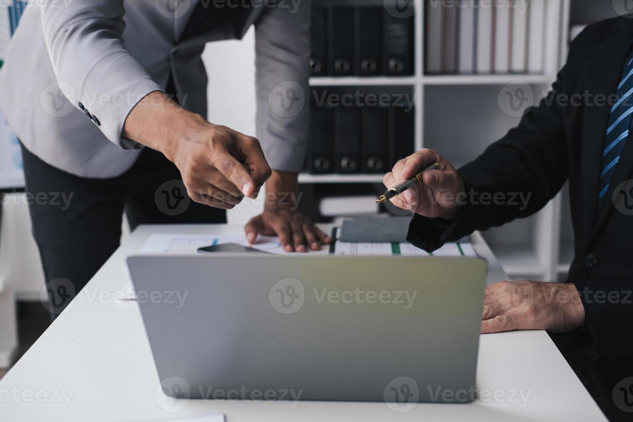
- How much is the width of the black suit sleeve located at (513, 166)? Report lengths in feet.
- Approx. 0.5ft.
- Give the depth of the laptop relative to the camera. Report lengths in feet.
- Approx. 3.1ft.
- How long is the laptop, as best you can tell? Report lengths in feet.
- Approx. 1.1ft.
